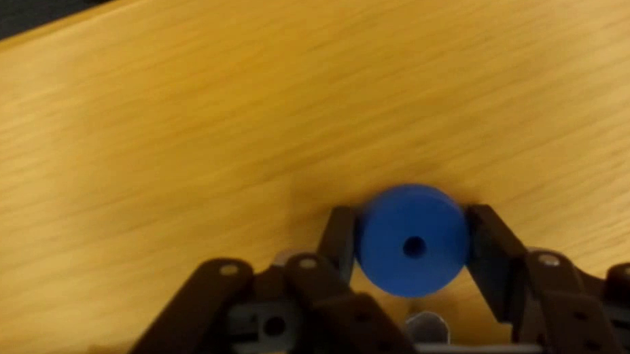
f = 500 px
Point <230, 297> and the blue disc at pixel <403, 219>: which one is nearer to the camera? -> point <230, 297>
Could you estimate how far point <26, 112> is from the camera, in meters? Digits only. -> 0.154
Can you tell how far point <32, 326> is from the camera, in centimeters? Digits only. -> 17.2
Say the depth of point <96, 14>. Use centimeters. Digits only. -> 14.8
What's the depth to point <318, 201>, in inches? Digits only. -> 6.6
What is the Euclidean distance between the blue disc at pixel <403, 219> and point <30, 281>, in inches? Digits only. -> 4.9
